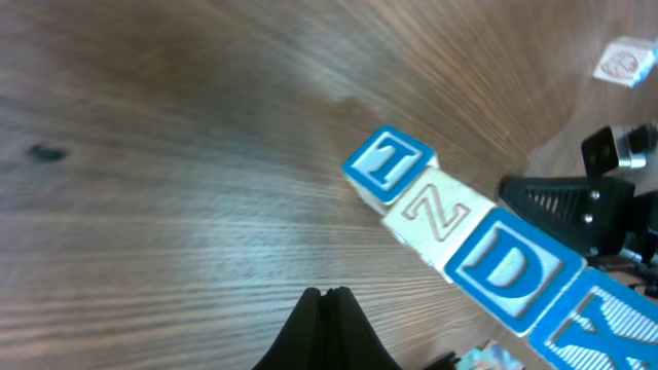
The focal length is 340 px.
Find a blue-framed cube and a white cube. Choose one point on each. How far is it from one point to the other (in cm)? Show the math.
Blue-framed cube: at (512, 267), depth ≈ 10.4 cm
White cube: at (433, 219), depth ≈ 12.0 cm
Gap in the image plane ≈ 2.4 cm
Depth gap = 12.0 - 10.4 = 1.6 cm
Total distance = √(gap in the image plane² + depth gap²) = √(2.4² + 1.6²) = 2.9 cm
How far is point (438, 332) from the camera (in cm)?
46.4
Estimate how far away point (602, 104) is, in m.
0.364
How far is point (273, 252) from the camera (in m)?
0.153
